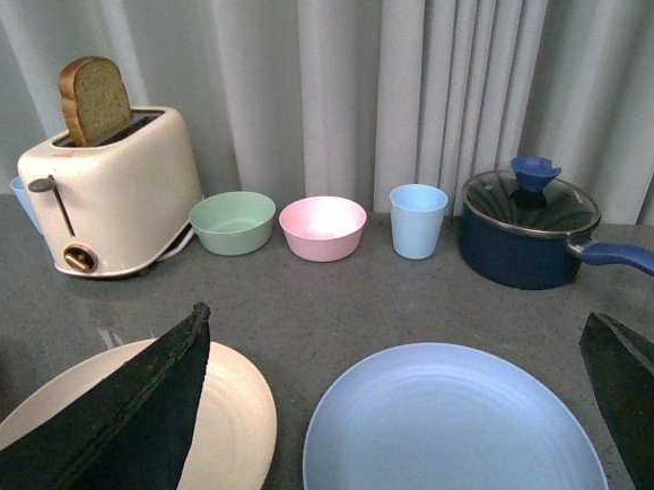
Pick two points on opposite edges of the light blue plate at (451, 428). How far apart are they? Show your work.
True size ≈ 21.3 cm
Edge pixels: (312, 416), (574, 416)
Size in pixels = 574 - 312 = 262 px
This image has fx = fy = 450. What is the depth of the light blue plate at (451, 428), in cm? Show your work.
Depth = focal length · true size / size in pixels = 450 · 21.3 / 262 = 36.6 cm
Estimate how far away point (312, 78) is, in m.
0.607
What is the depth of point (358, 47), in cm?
60.9
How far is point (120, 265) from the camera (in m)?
0.533
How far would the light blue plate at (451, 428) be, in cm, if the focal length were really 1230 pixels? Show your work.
Depth = focal length · true size / size in pixels = 1230 · 21.3 / 262 = 100.0 cm
